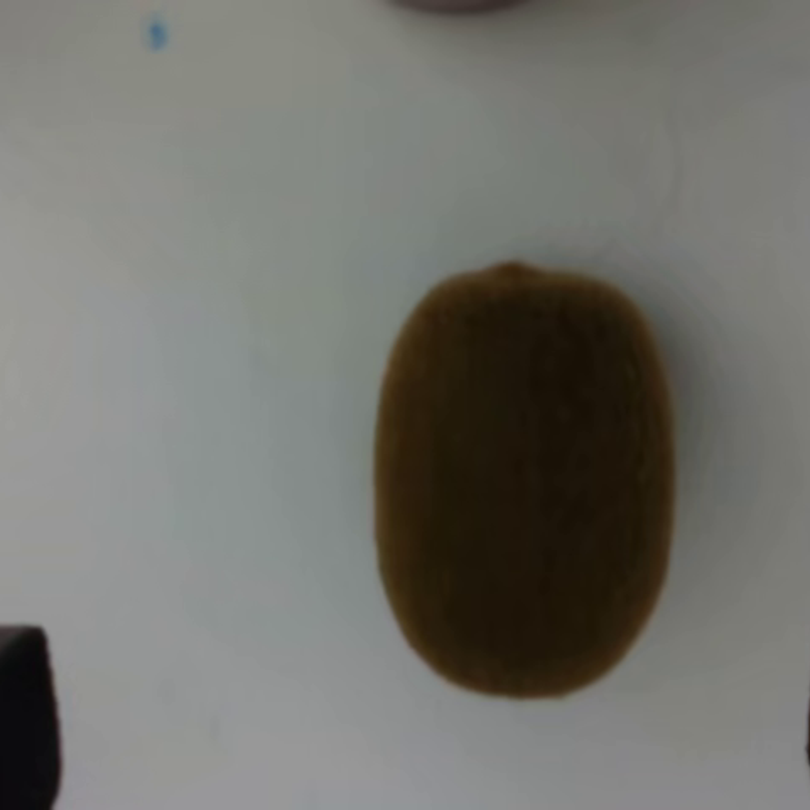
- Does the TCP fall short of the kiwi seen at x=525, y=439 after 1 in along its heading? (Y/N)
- Y
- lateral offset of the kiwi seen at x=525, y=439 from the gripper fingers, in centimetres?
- 1.7 cm to the right or so.
